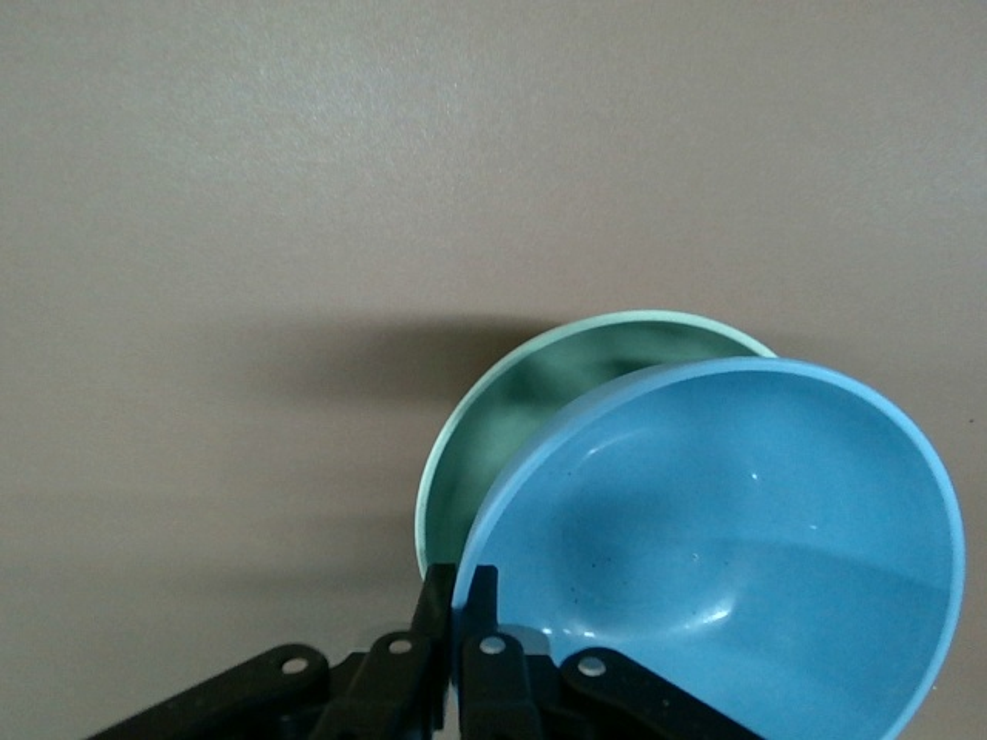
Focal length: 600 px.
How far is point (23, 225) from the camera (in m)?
0.196
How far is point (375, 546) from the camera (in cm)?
23.8
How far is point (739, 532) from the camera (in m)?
0.184
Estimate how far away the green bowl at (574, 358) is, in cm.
18.4
